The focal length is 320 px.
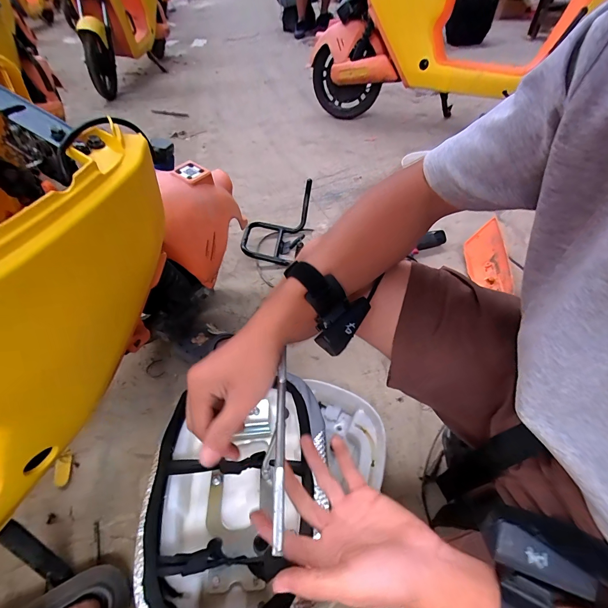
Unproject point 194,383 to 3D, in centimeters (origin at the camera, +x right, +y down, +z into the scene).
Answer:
(-9.6, 7.0, 27.8)

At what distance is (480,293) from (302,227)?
2.753ft

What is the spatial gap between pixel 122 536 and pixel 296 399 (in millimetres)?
400

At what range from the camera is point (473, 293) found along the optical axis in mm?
378

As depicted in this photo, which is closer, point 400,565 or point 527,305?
point 400,565

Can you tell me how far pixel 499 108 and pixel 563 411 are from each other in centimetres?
25.4

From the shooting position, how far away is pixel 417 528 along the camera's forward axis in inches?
10.88

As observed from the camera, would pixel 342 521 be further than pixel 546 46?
No

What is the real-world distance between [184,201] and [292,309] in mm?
374

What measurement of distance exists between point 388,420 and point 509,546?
44.3 cm

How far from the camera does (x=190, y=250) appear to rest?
602 millimetres

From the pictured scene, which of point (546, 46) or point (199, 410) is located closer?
point (199, 410)

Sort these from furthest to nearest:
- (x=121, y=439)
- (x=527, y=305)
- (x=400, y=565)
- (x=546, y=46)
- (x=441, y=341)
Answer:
1. (x=546, y=46)
2. (x=121, y=439)
3. (x=441, y=341)
4. (x=527, y=305)
5. (x=400, y=565)

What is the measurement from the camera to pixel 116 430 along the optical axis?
0.69 m

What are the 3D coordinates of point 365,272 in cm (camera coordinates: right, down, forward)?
(6.5, -3.4, 33.8)

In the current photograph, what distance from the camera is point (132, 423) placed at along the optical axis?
69.6 cm

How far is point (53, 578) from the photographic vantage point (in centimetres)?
51.0

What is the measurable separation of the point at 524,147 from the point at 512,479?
0.32m

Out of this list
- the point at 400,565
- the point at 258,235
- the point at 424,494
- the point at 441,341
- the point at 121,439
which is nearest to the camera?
the point at 400,565

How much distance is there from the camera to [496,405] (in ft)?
1.21

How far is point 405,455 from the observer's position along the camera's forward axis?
631 millimetres

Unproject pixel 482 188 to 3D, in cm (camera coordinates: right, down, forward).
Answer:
(15.2, -9.8, 27.1)

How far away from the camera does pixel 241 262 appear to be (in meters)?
1.05
